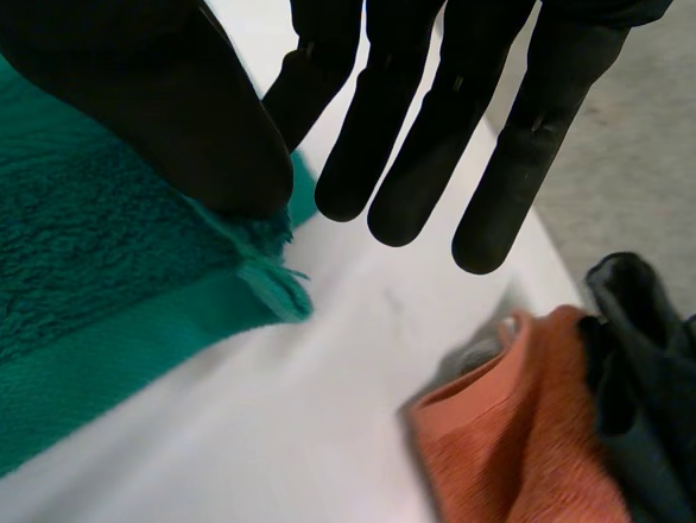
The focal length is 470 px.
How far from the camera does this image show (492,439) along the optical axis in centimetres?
22.4

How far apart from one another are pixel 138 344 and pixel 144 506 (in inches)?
1.99

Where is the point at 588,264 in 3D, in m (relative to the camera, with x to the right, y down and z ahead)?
(0.310, 0.004, 0.608)

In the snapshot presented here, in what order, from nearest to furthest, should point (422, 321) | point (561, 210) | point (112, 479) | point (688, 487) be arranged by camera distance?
point (112, 479), point (688, 487), point (422, 321), point (561, 210)

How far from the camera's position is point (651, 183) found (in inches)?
21.16

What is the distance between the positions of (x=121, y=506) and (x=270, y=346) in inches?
3.18

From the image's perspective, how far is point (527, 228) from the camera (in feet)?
1.823

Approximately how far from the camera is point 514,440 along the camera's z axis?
0.229 metres

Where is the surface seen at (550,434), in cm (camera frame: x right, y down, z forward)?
(9.1, 7.8, 21.2)

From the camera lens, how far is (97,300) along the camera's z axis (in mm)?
148

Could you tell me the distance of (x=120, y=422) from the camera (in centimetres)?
14.7

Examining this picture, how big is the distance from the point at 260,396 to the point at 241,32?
202mm

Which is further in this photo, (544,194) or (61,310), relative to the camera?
(544,194)

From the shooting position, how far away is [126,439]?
0.147m

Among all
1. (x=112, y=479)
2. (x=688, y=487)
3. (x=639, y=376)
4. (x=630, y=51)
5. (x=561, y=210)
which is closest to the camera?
(x=112, y=479)

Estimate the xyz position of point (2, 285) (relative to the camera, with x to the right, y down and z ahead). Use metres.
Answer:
(-0.101, 0.007, 0.133)

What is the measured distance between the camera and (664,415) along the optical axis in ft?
0.620

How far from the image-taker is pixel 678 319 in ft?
0.852

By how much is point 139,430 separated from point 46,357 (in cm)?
3.7

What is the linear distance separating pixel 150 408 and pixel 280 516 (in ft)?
0.220

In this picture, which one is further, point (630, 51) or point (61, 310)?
point (630, 51)

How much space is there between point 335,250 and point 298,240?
0.027 meters

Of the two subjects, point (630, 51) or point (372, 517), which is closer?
point (372, 517)
